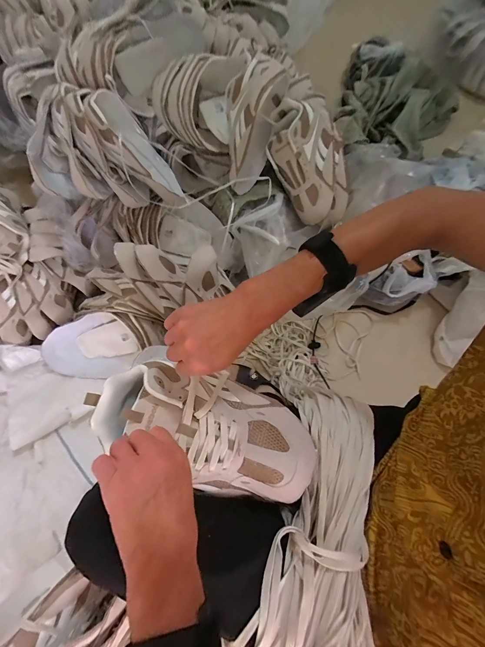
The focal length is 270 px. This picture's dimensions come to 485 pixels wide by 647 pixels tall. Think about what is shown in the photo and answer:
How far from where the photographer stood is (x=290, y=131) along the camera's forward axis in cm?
60.2

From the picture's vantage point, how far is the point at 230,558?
0.279 meters

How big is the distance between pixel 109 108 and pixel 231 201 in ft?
1.067

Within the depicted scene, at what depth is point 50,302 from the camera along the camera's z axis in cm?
68.7

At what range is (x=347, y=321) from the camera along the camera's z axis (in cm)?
77.6

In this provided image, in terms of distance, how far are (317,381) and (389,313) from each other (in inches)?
11.98

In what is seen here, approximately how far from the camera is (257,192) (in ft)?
2.201

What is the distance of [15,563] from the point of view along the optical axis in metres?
0.501

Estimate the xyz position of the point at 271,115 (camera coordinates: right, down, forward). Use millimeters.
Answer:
(68, -482, 629)

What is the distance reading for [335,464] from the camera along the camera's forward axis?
0.319m

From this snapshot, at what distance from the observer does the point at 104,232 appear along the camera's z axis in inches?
28.74

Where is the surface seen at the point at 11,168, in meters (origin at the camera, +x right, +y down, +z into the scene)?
(-0.745, -0.498, 0.876)

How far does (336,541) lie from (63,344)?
70.3 centimetres

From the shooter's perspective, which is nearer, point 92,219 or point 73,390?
point 73,390

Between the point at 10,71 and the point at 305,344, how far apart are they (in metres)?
1.003

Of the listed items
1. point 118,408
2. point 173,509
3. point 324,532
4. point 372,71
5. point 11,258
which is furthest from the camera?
point 372,71

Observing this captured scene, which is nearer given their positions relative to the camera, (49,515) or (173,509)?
(173,509)

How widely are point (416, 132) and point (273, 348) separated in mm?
947

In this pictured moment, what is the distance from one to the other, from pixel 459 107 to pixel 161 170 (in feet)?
3.891

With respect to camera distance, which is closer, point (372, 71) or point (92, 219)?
point (92, 219)

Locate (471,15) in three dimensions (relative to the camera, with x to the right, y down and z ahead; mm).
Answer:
(1117, -1502, 1323)

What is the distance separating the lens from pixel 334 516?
0.975ft

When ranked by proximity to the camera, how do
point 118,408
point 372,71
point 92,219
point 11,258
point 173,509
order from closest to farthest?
point 173,509, point 118,408, point 11,258, point 92,219, point 372,71
